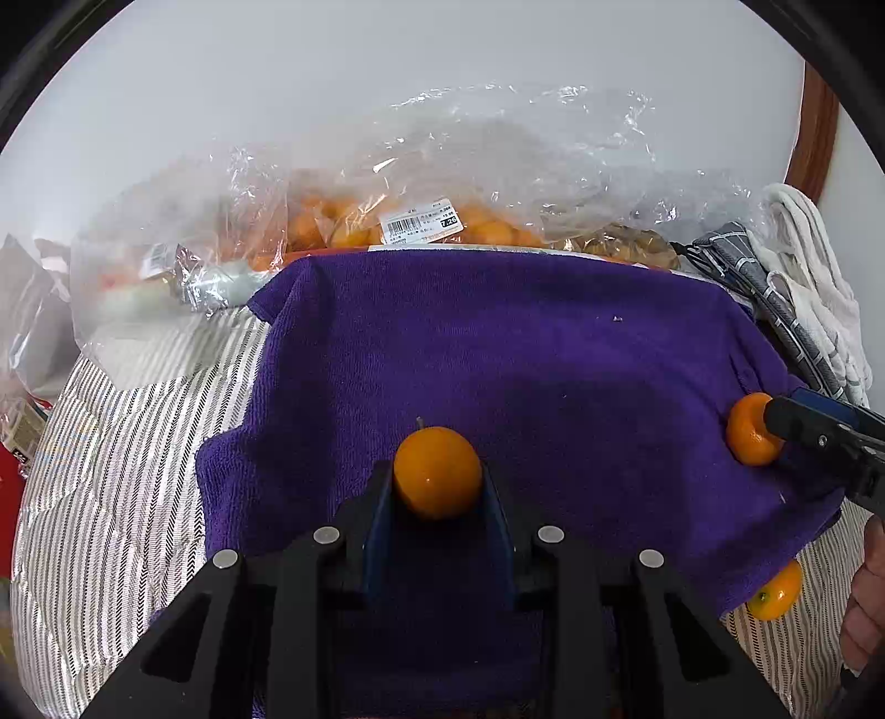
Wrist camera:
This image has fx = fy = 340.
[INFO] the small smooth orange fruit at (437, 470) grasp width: 0.029 m
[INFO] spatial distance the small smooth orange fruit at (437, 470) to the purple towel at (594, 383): 0.110 m
